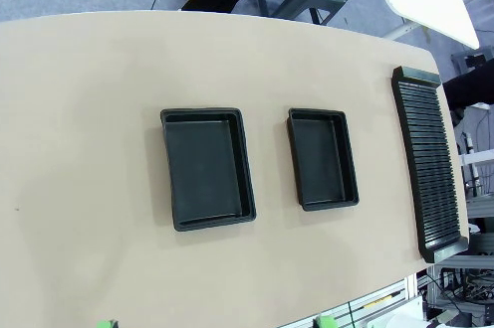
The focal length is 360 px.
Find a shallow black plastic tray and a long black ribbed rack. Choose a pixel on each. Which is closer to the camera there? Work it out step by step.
Shallow black plastic tray: at (212, 196), depth ≈ 58.8 cm
Long black ribbed rack: at (440, 241), depth ≈ 77.7 cm
Comparison: 58.8 < 77.7
Closer: shallow black plastic tray
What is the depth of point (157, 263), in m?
0.55
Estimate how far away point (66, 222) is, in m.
0.50
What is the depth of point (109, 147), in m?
0.53
